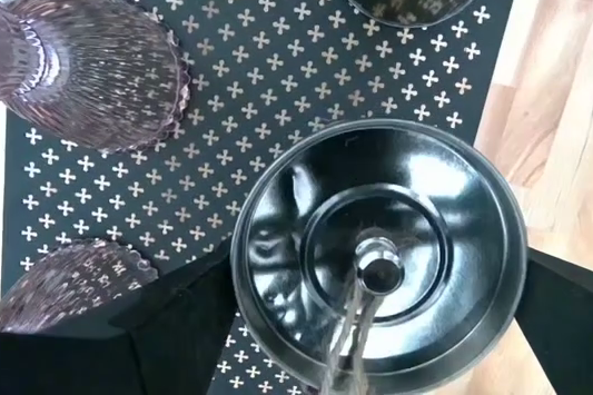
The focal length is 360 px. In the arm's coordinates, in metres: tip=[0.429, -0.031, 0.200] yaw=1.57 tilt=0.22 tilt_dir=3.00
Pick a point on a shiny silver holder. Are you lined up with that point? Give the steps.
Shiny silver holder: at (379, 262)
Spot straight below the gripper: (375, 260)
Gap right in the image ≈ -0.002 m
Gap up in the image ≈ 0.007 m
Image right, in the arm's axes = (cos(yaw), sin(yaw)) = (cos(1.57), sin(1.57)) = (0.001, 1.000)
Image up, in the arm's axes = (-sin(yaw), cos(yaw)) = (-1.000, 0.001)
Move = gap right × image right + gap up × image up = -0.002 × (0.001, 1.000) + 0.007 × (-1.000, 0.001) = (-0.007, -0.002) m
Goal = tip + move = (0.429, -0.031) + (-0.007, -0.002) = (0.422, -0.033) m
Distance to move = √((-0.007)² + (-0.002)²) = 0.007 m
Lined up (within 0.02 m)? 0.007 < 0.02, so yes
